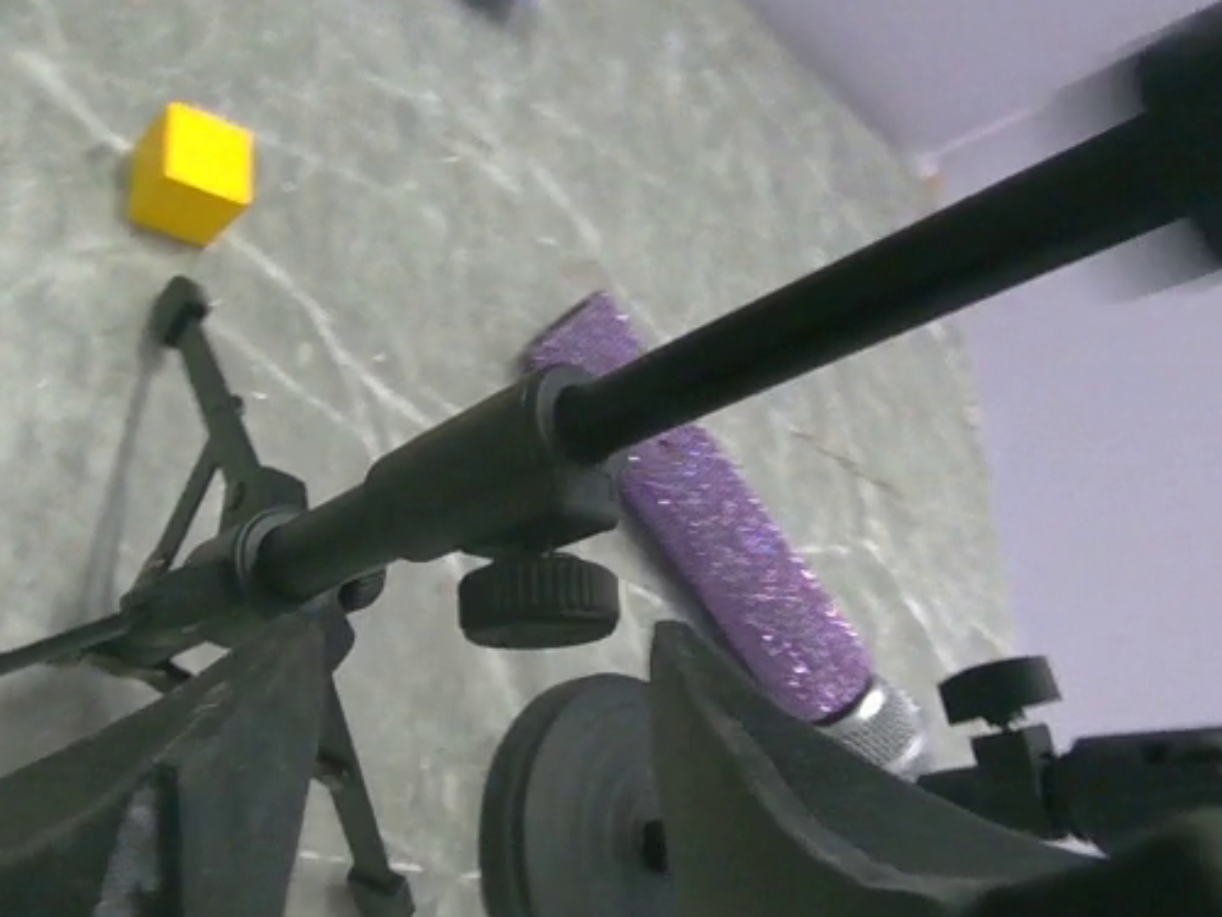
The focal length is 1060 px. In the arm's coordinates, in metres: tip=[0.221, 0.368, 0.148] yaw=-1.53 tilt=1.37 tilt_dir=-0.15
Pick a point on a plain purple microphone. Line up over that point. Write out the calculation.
Plain purple microphone: at (771, 607)
Spot straight below the gripper: (479, 649)
Error right in the image ≈ 0.231 m
Error up in the image ≈ 0.090 m
Image right, in the arm's axes = (cos(yaw), sin(yaw)) = (cos(-1.53), sin(-1.53)) = (0.041, -0.999)
Image up, in the arm's axes = (-sin(yaw), cos(yaw)) = (0.999, 0.041)
Move = error right × image right + error up × image up = 0.231 × (0.041, -0.999) + 0.090 × (0.999, 0.041) = (0.099, -0.227) m
Target = tip + move = (0.221, 0.368) + (0.099, -0.227) = (0.320, 0.141) m
Distance to move = √(0.099² + (-0.227)²) = 0.248 m
Lined up before the move (within 0.02 m)? 0.248 ≥ 0.02, so no
